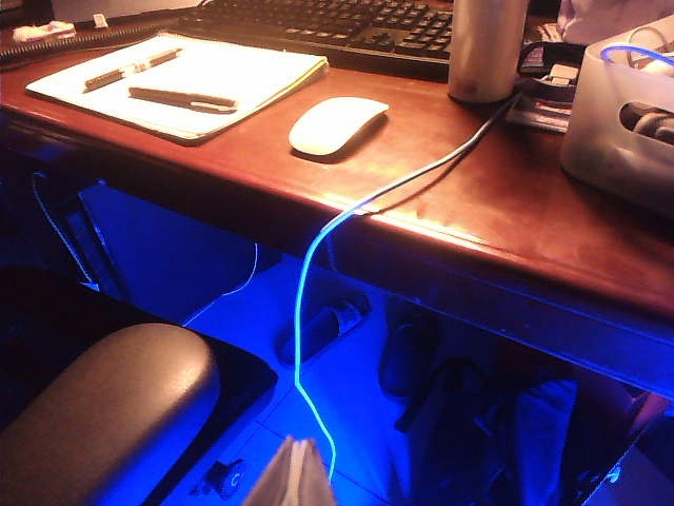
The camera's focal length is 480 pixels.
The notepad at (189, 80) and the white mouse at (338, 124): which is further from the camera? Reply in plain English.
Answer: Checking the notepad at (189, 80) against the white mouse at (338, 124), the farther from the camera turns out to be the notepad.
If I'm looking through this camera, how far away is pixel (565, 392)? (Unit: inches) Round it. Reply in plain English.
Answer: The distance from the camera to pixel (565, 392) is 31 in.
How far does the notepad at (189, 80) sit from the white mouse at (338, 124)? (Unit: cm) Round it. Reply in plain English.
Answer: The vector from the white mouse at (338, 124) to the notepad at (189, 80) has a length of 23 cm.
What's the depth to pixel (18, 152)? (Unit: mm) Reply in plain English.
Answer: From the lens, pixel (18, 152) is about 589 mm away.
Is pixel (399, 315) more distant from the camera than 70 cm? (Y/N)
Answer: Y
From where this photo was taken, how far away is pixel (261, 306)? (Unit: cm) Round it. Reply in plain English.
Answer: Pixel (261, 306) appears at a camera distance of 146 cm.
